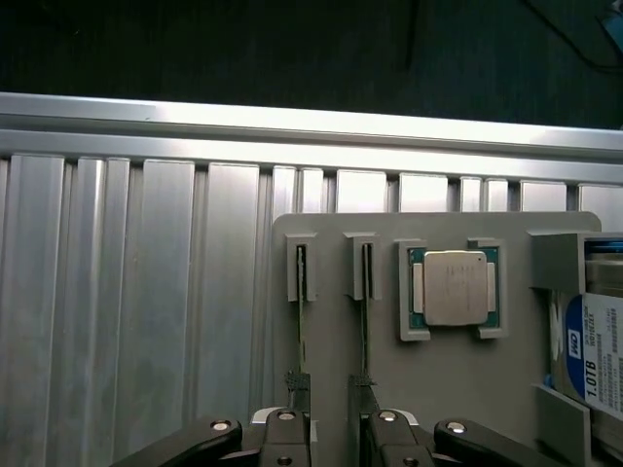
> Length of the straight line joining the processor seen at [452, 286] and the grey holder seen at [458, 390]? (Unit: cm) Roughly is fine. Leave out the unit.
7
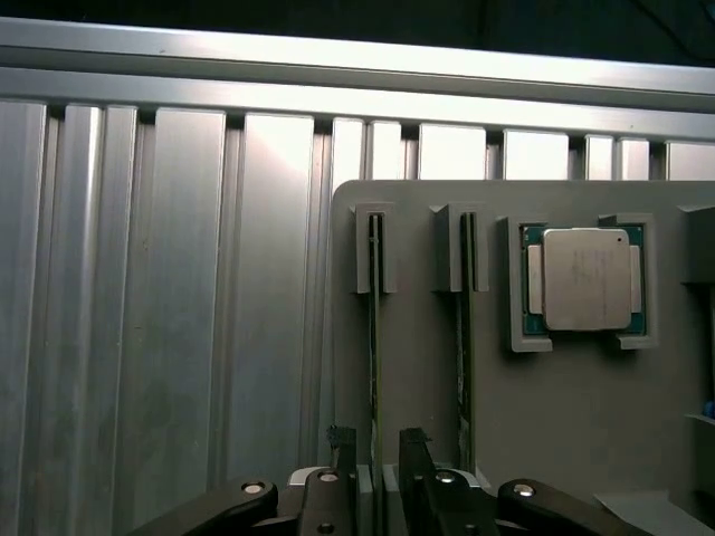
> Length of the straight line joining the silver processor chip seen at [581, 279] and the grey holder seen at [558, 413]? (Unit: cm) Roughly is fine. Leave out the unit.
6
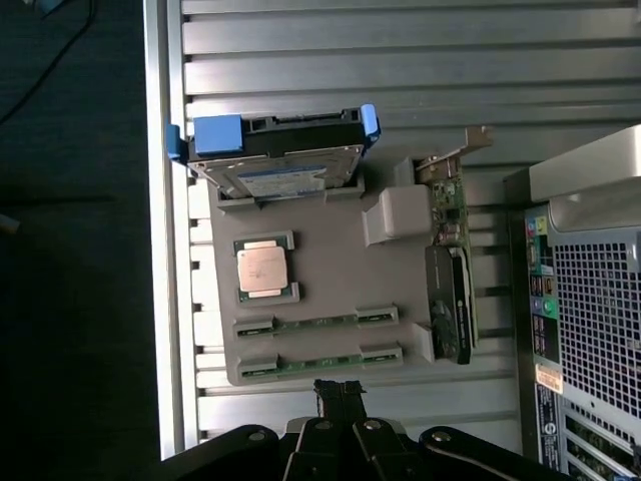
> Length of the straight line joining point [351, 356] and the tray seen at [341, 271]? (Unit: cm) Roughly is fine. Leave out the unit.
8
